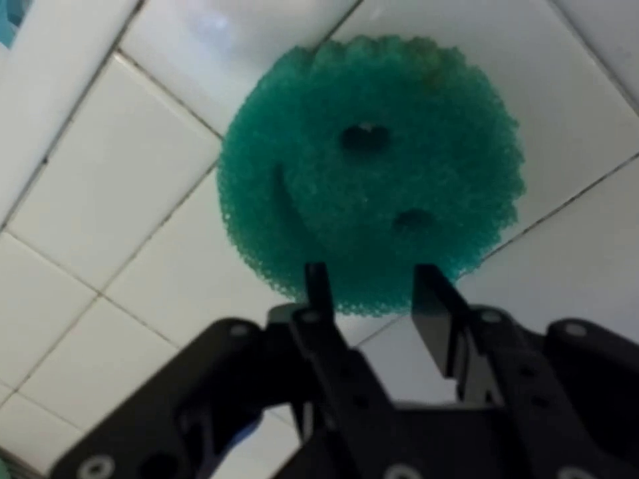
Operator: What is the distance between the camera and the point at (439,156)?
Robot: Approximately 15.9 centimetres.
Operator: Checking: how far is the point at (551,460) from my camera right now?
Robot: That's 7.5 centimetres.
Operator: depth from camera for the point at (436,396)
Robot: Somewhere near 26.2 centimetres.
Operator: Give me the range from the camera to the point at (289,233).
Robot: It's roughly 17.2 centimetres from the lens.
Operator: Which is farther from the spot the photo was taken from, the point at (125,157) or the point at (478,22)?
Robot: The point at (125,157) is the more distant one.
